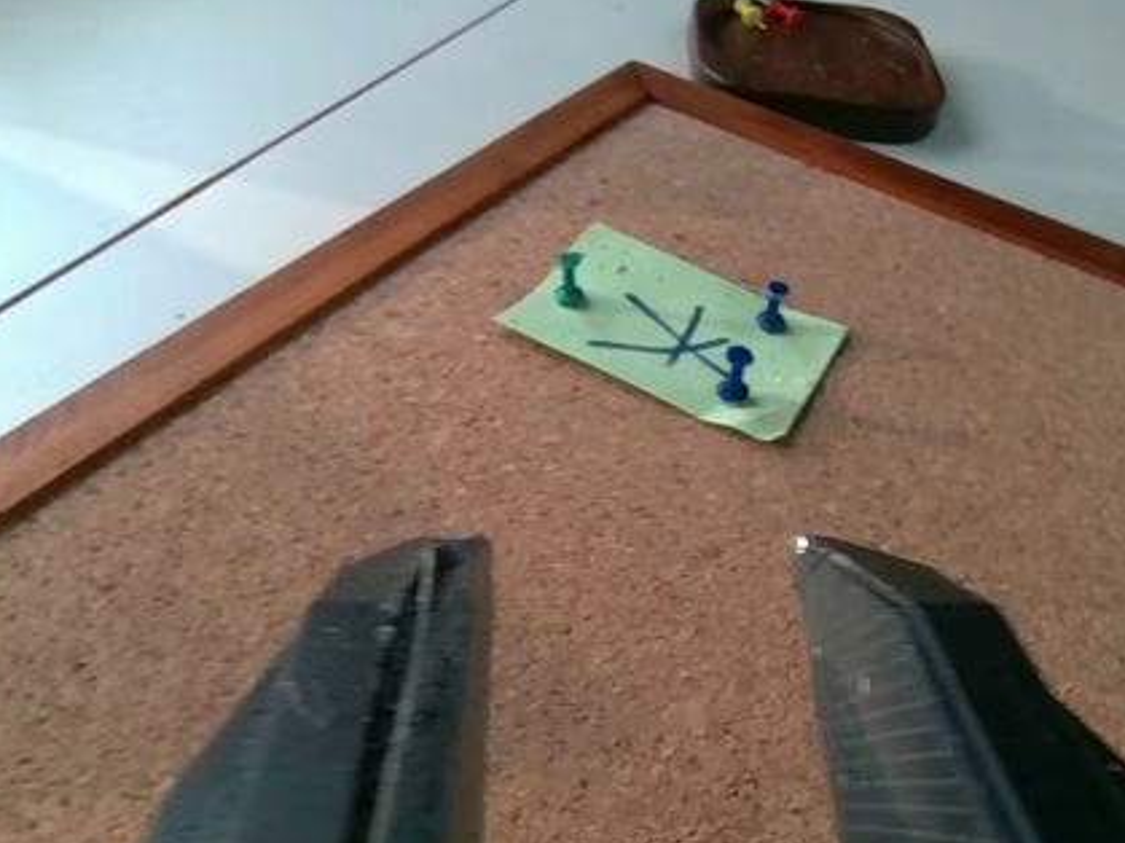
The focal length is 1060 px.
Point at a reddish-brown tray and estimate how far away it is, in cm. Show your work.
Position in the image: (849, 108)
Edges: (690, 48), (943, 85)
Span in the image = √((943 - 690)² + (85 - 48)²) = 256 px
True span ≈ 8.9 cm
Depth = focal length × true span / span in the image = 1060 × 8.9 / 256 = 36.9 cm
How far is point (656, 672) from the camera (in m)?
0.192
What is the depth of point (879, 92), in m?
0.359
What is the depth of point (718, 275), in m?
0.284
